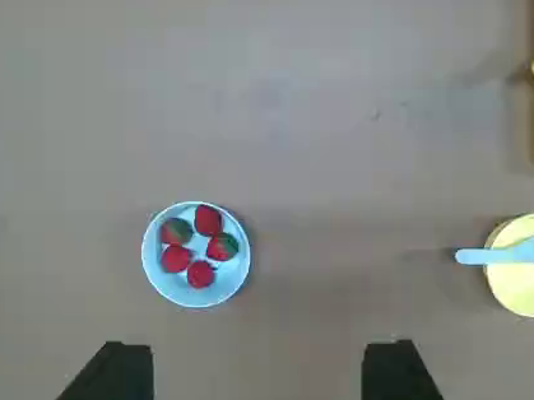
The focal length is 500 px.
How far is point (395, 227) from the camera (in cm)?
58.5
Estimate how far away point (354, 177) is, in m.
0.577
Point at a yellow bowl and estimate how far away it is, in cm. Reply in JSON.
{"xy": [532, 289], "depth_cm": 57.6}
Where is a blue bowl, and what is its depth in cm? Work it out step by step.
Location: (175, 287)
Edges: (142, 254), (250, 254)
Span in the image = 250 - 142 = 108 px
True span: about 12.0 cm
Depth = focal length * true span / span in the image = 500 * 12.0 / 108 = 55.6 cm
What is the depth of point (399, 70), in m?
0.562
